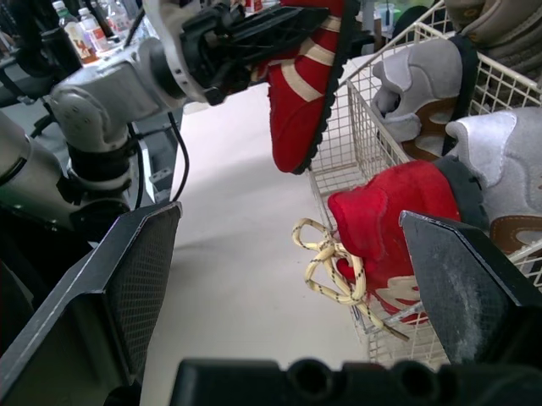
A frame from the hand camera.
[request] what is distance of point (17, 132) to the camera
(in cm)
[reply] Approximately 28.0 cm.
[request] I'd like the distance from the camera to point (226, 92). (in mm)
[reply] Point (226, 92) sits about 251 mm away.
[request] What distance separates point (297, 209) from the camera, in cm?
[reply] Somewhere near 41.7 cm.
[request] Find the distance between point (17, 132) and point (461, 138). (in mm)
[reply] Looks like 339 mm.
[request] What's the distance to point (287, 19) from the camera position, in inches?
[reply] Point (287, 19) sits about 8.6 in away.
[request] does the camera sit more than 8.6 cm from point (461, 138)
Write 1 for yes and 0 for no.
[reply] 1
